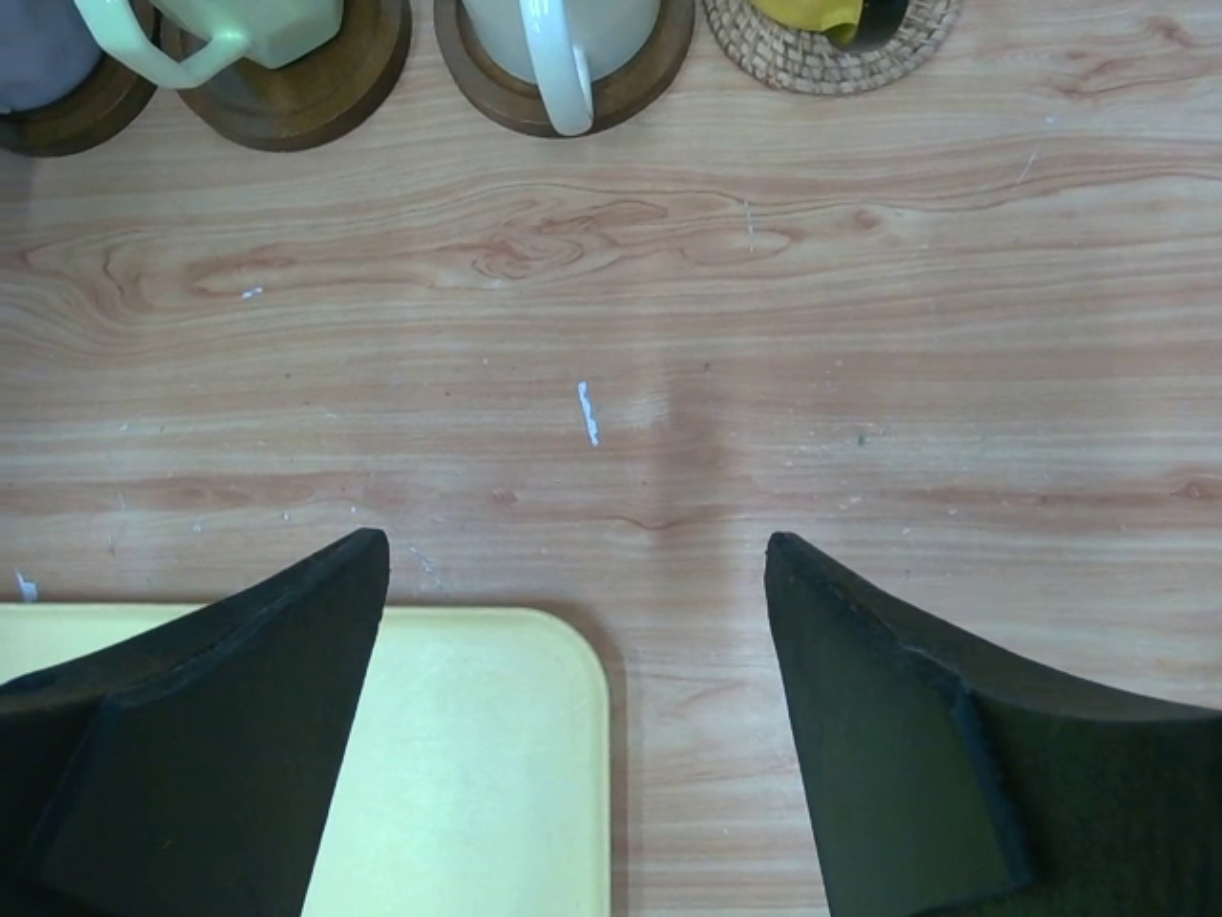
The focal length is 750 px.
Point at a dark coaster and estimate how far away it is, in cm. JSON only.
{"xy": [308, 104], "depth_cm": 31.3}
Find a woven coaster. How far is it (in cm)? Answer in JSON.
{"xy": [787, 58], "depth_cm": 30.2}
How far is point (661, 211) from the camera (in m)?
0.305
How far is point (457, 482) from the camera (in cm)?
30.2
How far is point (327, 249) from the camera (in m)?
0.317
